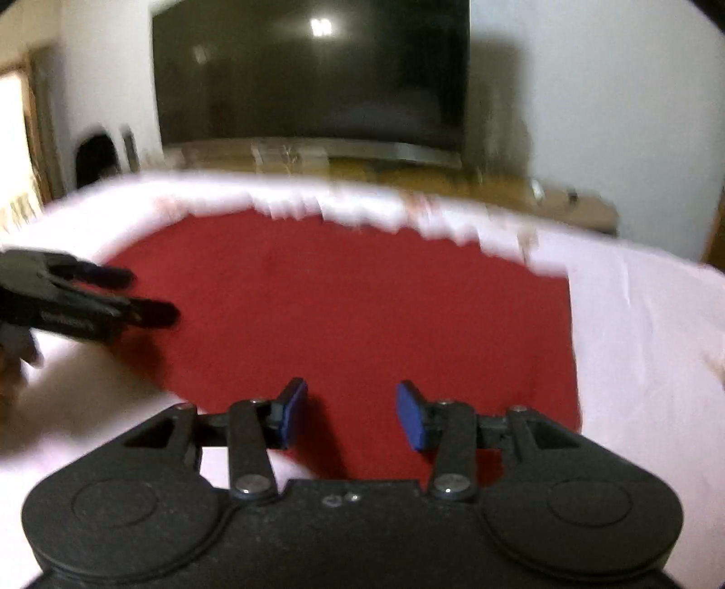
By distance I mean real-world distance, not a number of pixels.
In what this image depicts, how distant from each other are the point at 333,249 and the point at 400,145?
0.628m

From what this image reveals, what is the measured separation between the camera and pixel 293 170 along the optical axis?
932 millimetres

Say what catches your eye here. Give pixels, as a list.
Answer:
- sheet [644,340]

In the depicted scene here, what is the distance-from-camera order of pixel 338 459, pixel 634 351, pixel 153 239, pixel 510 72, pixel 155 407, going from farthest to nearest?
1. pixel 510 72
2. pixel 153 239
3. pixel 634 351
4. pixel 155 407
5. pixel 338 459

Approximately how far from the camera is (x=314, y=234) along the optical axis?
33.7cm

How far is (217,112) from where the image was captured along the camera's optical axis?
3.017 ft

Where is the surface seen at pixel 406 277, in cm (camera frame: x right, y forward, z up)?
(4.3, 27.0, 2.4)

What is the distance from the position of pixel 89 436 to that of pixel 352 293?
21.1 cm

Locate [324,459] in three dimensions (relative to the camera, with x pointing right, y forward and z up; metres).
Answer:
(-0.013, 0.135, -0.066)

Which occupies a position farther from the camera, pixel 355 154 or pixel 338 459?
pixel 355 154

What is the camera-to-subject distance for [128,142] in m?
1.279

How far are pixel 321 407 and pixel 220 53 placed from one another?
113.3cm

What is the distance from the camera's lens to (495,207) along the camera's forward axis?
659 mm

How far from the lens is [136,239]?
0.345m

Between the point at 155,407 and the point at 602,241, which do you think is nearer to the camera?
the point at 155,407

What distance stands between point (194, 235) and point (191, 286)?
10.5 centimetres

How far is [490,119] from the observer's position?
0.766m

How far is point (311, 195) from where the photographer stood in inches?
18.01
